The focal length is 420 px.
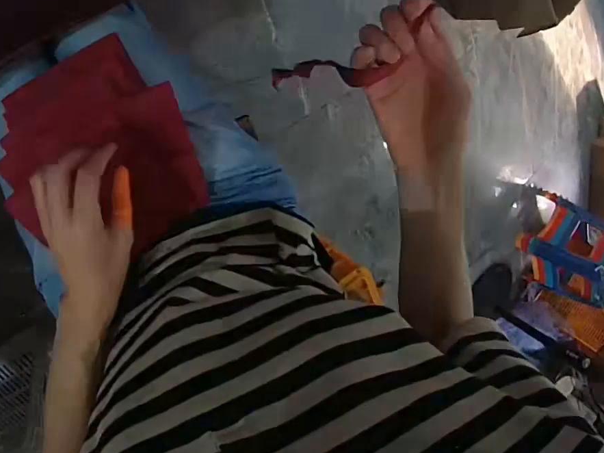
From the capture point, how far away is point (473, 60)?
4.547 ft

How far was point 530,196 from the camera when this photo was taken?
1861mm

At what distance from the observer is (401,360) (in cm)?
25.2

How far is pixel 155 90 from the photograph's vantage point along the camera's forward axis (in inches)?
14.51

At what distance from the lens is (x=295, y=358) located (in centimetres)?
25.5

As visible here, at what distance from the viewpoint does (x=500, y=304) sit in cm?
200.2

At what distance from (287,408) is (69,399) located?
0.21m

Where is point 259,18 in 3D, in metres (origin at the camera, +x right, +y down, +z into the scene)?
(-0.087, -0.511, 0.946)

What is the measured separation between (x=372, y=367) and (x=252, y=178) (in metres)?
0.28

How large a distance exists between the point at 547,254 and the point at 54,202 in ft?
7.33

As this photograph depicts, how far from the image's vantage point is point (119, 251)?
32.0 cm

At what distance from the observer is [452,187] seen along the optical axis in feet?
1.04

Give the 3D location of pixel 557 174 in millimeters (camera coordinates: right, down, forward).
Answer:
(1364, -227, 1899)

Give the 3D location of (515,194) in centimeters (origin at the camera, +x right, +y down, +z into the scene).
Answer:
(104.7, -12.7, 184.0)

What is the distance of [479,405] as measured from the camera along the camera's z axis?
215 millimetres

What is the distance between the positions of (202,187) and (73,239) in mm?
165
